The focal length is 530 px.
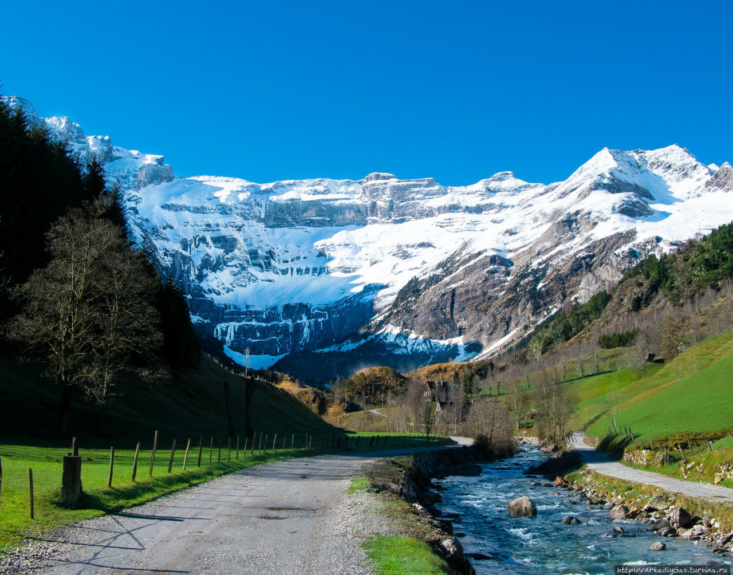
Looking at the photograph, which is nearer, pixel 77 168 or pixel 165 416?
pixel 165 416

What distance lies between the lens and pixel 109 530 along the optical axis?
15.2 meters

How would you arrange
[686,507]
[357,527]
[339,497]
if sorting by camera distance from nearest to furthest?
[357,527], [339,497], [686,507]

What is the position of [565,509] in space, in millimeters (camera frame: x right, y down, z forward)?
(14322, 15971, 37875)

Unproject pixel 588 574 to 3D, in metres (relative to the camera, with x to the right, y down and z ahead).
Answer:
(9.52, 12.30, 22.58)

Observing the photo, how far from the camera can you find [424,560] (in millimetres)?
14617

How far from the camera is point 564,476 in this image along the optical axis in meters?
52.0

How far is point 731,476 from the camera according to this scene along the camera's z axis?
31906mm

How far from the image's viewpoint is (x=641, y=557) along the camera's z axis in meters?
24.2

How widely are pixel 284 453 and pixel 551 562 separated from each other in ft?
85.1

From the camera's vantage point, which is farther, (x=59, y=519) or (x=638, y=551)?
(x=638, y=551)

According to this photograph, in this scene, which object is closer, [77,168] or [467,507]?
[467,507]

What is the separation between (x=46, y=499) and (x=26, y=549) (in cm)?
402

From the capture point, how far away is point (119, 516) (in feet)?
55.5

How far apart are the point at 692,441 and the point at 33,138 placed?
232 feet

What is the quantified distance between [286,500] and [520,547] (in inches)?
517

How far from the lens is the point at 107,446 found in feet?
113

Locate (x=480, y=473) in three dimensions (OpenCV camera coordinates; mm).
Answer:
(13311, 21828, 61625)

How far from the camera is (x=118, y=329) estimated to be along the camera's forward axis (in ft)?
129

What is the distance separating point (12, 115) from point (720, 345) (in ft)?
322

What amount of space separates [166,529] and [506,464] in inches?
2574

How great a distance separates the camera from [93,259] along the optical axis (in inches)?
1403

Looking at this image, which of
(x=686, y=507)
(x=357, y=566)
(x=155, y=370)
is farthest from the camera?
(x=155, y=370)
